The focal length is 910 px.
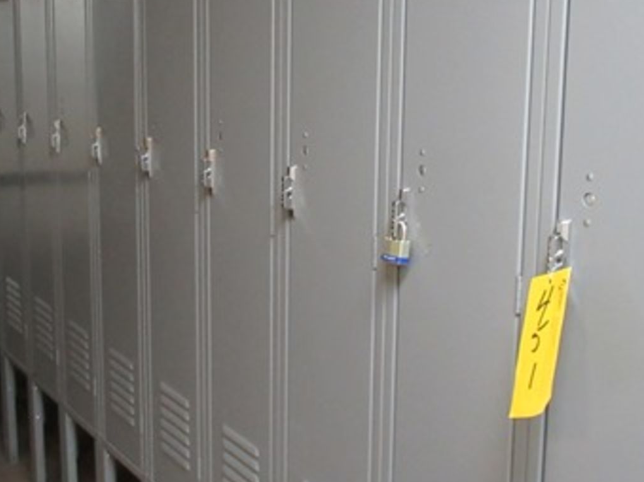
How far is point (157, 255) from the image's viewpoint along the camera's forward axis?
252 cm

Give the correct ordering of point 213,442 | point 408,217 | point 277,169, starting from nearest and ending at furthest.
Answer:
point 408,217 → point 277,169 → point 213,442

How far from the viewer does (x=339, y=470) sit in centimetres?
187

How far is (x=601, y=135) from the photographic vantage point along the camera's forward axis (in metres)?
1.25

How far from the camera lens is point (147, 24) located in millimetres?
2462

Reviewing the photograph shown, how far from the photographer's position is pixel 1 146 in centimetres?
367

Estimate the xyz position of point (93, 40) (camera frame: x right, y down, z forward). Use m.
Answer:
(-0.71, -0.62, 2.79)

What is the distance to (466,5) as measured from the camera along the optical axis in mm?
1439

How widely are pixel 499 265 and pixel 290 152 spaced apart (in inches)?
24.9

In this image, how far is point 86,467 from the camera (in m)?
4.06

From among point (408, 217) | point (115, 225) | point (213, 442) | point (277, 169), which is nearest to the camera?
point (408, 217)

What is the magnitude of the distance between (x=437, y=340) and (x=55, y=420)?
340cm

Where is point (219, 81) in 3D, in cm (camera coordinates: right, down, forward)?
(-24, -38, 215)

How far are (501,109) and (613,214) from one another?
10.1 inches

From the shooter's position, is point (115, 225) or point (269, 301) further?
point (115, 225)

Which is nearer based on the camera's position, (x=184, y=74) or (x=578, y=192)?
(x=578, y=192)

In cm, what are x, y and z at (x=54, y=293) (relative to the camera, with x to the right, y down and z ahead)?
(-96, 19, 326)

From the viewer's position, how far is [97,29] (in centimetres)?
275

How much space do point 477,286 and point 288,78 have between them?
0.67 m

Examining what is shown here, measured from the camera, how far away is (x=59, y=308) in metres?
3.23

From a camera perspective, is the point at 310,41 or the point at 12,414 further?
the point at 12,414

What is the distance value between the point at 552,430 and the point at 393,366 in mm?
382

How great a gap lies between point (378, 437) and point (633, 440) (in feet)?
1.95
